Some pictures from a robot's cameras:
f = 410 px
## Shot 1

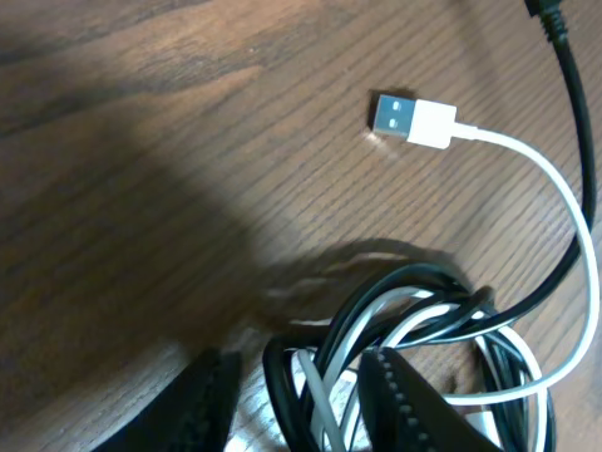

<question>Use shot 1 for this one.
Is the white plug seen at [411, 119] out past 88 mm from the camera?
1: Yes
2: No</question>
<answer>1: Yes</answer>
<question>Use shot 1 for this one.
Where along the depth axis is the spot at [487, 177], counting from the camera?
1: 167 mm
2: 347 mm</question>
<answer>1: 167 mm</answer>
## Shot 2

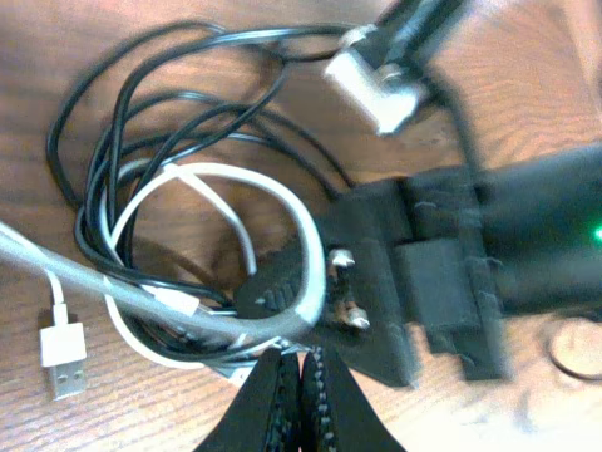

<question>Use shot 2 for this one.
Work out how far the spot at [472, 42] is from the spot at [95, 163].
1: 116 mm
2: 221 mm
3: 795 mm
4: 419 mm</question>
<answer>4: 419 mm</answer>
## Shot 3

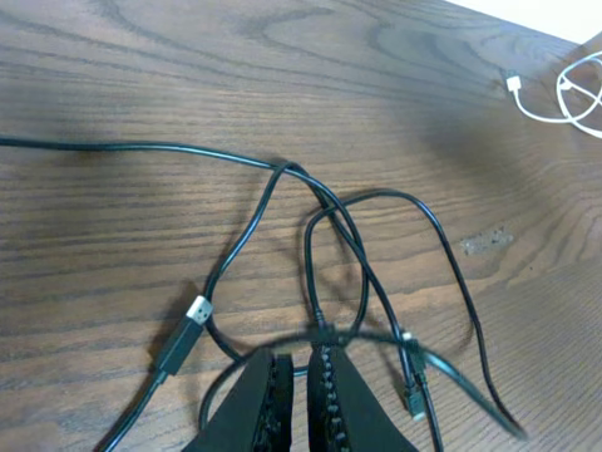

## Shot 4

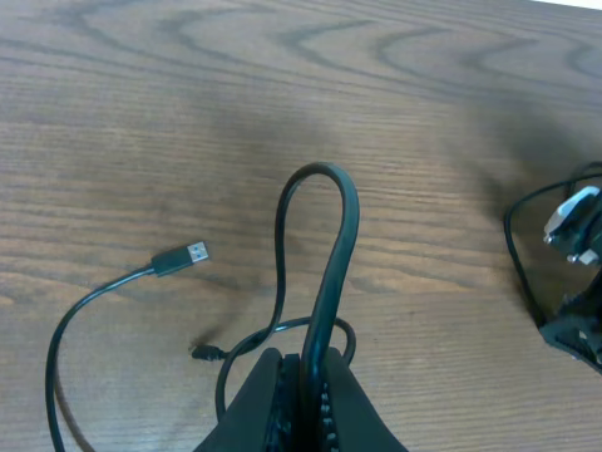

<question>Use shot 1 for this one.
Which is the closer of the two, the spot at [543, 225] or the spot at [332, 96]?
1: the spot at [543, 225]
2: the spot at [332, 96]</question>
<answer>2: the spot at [332, 96]</answer>
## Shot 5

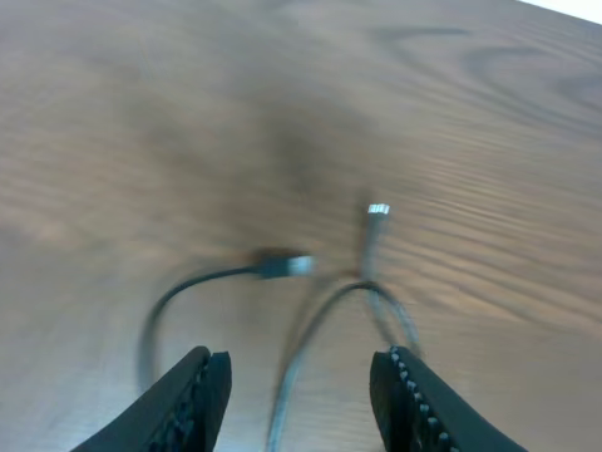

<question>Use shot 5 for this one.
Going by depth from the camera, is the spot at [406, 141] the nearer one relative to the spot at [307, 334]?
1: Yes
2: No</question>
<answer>2: No</answer>
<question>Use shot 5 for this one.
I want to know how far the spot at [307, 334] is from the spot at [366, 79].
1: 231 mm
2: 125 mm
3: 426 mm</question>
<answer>1: 231 mm</answer>
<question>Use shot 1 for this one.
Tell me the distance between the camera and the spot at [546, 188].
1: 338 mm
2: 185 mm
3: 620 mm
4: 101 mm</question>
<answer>2: 185 mm</answer>
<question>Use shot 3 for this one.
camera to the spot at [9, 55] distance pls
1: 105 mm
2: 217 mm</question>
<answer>2: 217 mm</answer>
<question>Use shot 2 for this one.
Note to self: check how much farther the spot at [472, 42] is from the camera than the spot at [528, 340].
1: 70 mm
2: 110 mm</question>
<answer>1: 70 mm</answer>
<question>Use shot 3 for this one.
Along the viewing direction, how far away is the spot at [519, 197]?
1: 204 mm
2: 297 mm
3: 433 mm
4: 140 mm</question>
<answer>3: 433 mm</answer>
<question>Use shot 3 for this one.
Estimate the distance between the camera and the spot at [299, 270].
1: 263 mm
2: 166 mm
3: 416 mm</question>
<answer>1: 263 mm</answer>
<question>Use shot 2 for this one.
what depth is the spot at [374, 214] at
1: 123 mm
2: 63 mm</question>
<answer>1: 123 mm</answer>
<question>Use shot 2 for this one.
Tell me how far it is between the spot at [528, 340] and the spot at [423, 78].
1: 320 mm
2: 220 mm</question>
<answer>1: 320 mm</answer>
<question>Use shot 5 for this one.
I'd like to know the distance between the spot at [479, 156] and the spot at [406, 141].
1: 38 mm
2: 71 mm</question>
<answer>2: 71 mm</answer>
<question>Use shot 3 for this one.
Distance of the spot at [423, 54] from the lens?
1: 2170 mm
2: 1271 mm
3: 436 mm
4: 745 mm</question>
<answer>3: 436 mm</answer>
